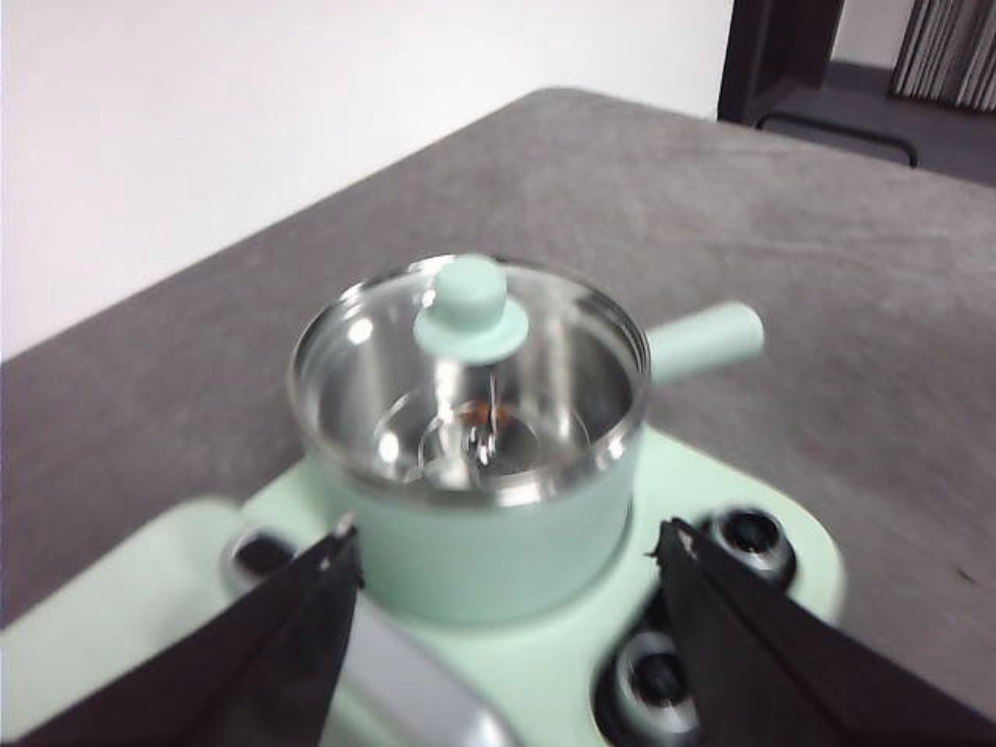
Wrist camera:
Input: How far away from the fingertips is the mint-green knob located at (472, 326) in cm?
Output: 17.5 centimetres in a straight line.
